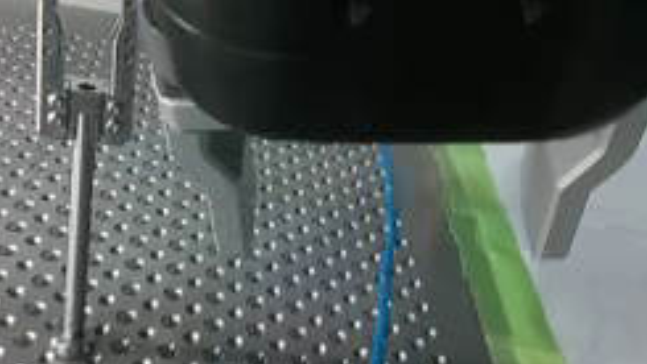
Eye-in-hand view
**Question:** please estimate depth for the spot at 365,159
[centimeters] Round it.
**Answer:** about 55 cm

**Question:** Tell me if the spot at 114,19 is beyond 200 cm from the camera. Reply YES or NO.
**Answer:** NO

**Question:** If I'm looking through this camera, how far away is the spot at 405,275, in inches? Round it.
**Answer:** about 17 in

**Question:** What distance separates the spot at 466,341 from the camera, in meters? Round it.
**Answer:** about 0.40 m

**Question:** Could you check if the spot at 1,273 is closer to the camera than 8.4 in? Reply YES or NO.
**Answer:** NO

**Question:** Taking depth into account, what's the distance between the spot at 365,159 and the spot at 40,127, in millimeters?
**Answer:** about 296 mm

